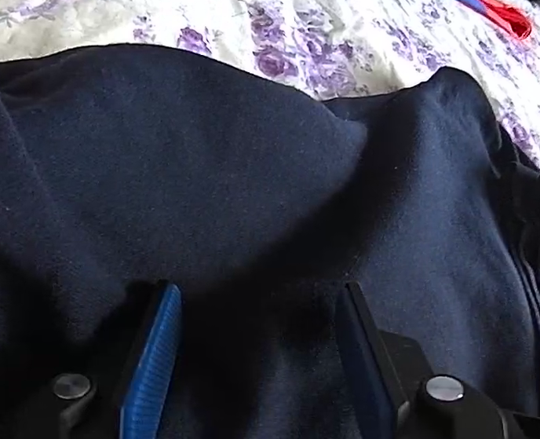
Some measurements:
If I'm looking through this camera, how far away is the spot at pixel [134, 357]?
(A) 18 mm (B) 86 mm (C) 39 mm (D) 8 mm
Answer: (B)
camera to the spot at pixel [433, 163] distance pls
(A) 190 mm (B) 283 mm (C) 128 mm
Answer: (A)
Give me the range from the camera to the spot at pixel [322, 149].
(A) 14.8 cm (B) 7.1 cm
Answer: (A)
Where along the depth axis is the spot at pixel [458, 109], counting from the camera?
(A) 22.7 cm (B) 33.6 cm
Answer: (A)
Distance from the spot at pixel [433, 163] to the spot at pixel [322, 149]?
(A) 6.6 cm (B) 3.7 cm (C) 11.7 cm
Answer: (A)
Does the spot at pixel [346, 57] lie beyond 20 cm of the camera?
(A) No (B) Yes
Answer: (B)
